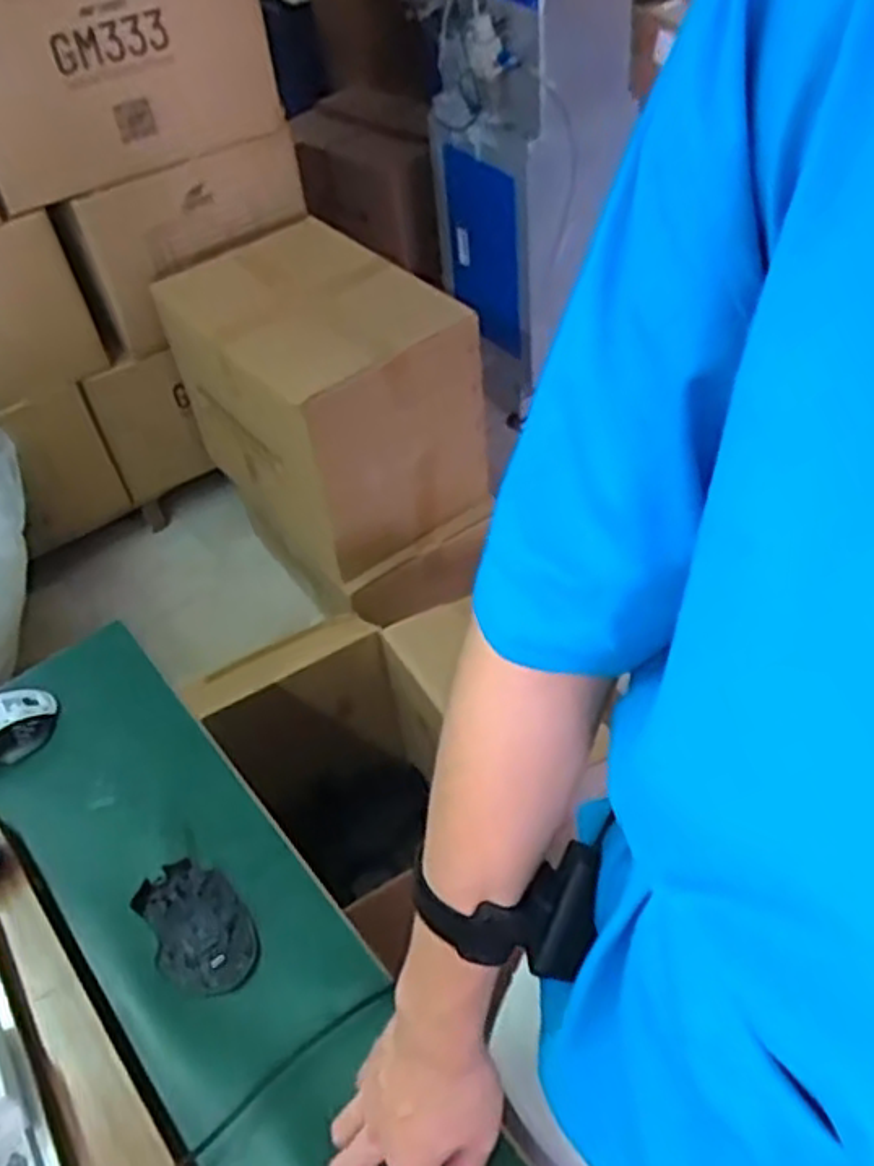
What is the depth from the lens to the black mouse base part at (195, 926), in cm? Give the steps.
Edges: (171, 862), (228, 993)
Actual span parallel to the image plane: about 11.2 cm
Span in pixels = sqrt((228 - 171)^2 + (993 - 862)^2) = 143 px
Focal length: about 960 px
Depth = focal length * actual span / span in pixels = 960 * 11.2 / 143 = 75.2 cm
